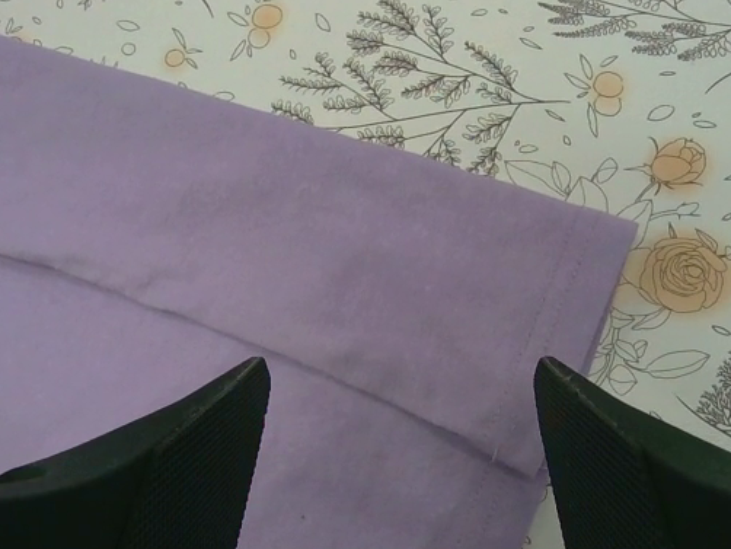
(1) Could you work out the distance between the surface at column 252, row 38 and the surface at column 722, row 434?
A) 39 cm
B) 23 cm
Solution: B
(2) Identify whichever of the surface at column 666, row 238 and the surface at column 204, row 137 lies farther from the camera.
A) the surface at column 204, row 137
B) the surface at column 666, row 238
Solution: A
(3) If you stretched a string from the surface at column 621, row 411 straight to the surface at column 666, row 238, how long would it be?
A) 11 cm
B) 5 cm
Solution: A
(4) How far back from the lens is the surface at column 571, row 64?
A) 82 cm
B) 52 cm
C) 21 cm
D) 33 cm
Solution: C
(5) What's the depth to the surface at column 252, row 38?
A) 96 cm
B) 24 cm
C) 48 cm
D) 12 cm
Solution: B
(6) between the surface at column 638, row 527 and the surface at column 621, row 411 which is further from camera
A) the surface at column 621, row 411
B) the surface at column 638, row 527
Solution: A
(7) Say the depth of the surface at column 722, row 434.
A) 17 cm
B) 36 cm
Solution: A
